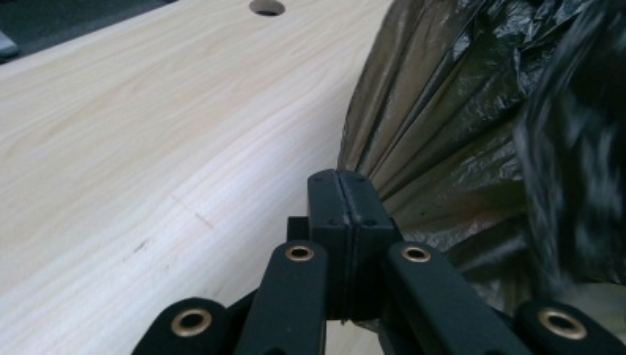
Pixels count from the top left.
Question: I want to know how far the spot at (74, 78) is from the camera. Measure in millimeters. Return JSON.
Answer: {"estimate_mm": 335}

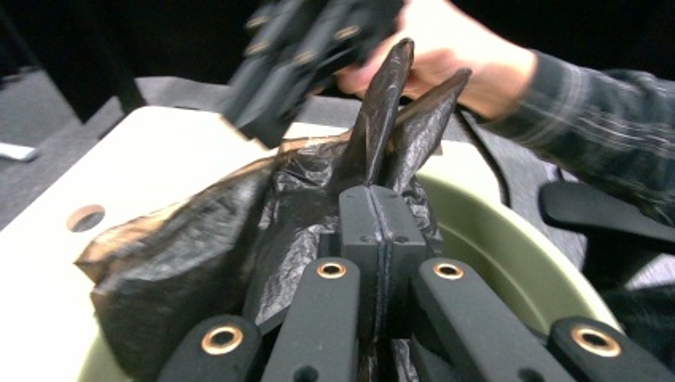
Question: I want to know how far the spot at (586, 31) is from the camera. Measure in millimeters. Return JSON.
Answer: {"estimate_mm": 1088}

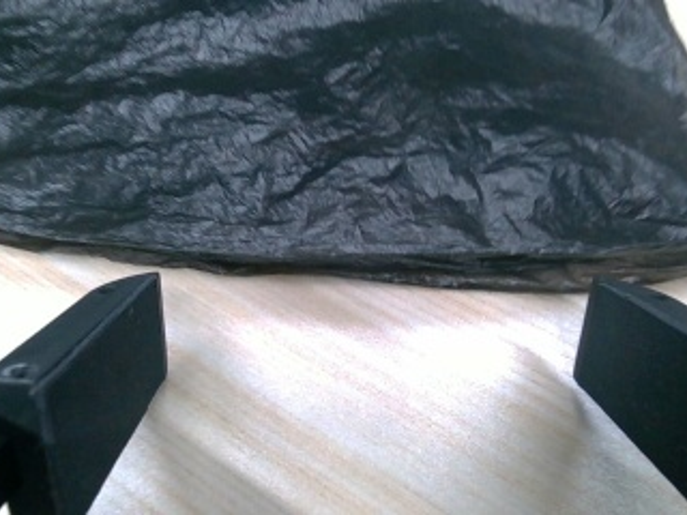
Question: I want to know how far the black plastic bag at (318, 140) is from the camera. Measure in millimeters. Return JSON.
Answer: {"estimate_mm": 132}

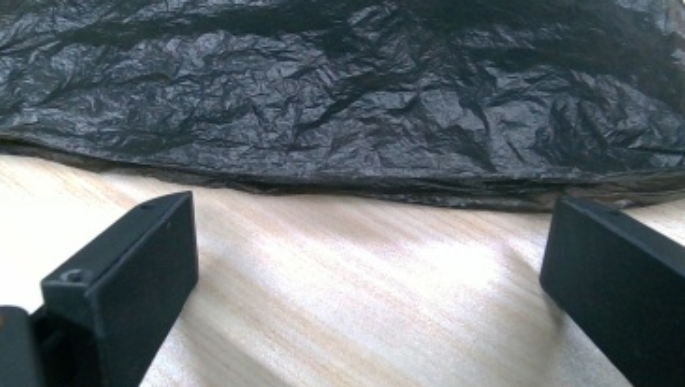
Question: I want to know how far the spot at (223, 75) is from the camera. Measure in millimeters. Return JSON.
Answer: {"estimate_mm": 136}

